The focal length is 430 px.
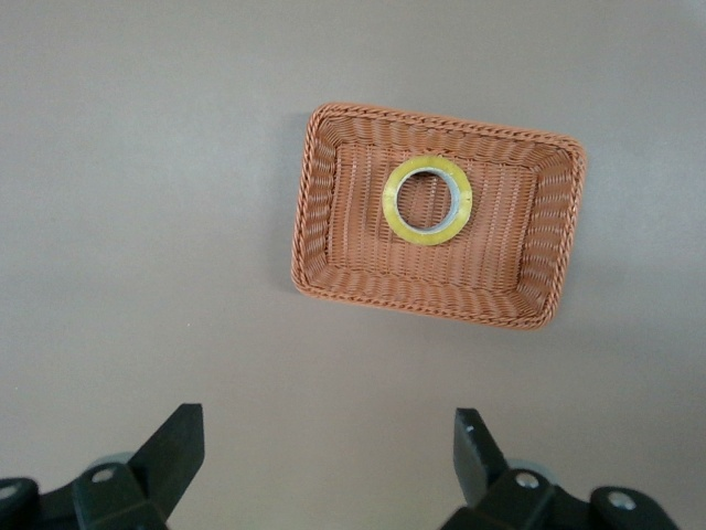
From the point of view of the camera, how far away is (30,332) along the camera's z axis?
64.7 cm

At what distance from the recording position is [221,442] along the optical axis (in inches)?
25.93

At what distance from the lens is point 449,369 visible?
0.625m

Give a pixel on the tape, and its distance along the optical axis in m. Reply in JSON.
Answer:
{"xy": [427, 199], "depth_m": 0.590}

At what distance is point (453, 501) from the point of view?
65.4 cm

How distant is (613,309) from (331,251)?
1.338ft

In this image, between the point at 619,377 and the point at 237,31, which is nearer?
the point at 237,31

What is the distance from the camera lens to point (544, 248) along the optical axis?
1.821ft

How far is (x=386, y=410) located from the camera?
638 millimetres

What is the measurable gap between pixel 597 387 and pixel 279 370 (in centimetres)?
46.6

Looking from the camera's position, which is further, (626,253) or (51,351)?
(51,351)

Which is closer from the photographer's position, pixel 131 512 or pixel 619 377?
pixel 131 512

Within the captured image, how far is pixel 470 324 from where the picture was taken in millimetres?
614

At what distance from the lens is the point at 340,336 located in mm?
625

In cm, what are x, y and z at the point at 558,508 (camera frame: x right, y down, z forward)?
(4.7, 5.6, 9.9)

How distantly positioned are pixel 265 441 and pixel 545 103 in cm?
63.0

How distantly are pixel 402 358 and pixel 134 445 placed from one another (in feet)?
1.454

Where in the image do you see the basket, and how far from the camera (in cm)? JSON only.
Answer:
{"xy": [440, 122], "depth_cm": 51.9}

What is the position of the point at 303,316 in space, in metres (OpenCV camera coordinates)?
(-0.076, 0.068, 0.624)
